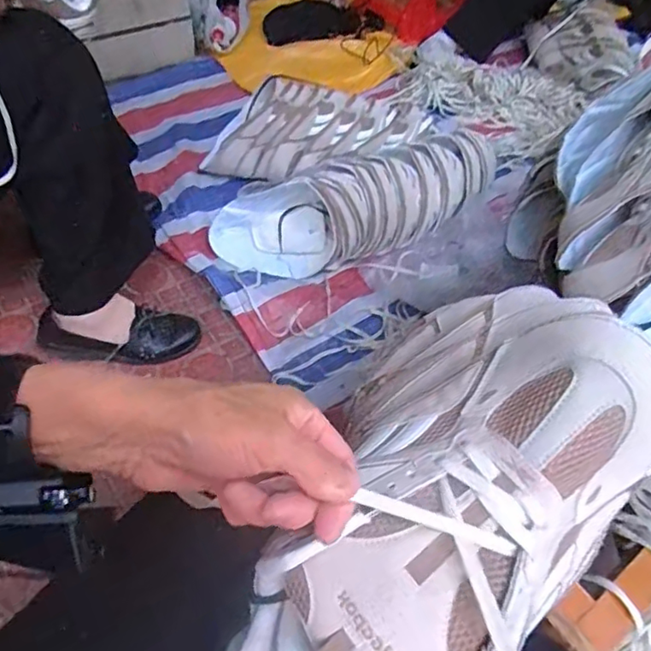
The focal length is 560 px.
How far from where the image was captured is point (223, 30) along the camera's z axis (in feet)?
4.66

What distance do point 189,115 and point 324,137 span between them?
1.374ft

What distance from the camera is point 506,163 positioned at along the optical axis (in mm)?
1276

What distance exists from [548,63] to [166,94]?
38.29 inches

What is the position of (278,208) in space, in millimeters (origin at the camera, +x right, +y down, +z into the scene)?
(-91, -223, 1074)

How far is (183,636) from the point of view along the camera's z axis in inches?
16.68

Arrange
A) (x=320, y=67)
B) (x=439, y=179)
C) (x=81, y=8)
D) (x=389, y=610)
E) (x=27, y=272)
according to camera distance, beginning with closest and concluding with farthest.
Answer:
(x=389, y=610)
(x=81, y=8)
(x=27, y=272)
(x=439, y=179)
(x=320, y=67)

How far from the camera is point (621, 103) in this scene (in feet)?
1.67

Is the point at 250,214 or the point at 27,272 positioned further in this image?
the point at 250,214

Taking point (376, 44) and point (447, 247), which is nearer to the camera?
point (447, 247)

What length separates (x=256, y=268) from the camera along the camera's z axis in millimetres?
1090

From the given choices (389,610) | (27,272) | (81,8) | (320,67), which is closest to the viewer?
(389,610)

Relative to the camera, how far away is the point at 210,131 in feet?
4.45

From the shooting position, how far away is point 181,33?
1390mm

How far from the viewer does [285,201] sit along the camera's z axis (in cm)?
106.2

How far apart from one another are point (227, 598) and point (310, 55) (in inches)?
54.29

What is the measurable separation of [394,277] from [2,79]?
0.68m

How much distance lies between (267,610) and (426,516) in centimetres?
11.7

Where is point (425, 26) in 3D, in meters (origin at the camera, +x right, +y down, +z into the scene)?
(0.278, -0.836, 1.566)

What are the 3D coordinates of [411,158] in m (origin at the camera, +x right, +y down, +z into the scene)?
(0.160, -0.311, 1.045)

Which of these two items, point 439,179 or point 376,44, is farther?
point 376,44

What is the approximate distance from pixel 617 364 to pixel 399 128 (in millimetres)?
970

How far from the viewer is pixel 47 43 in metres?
0.70
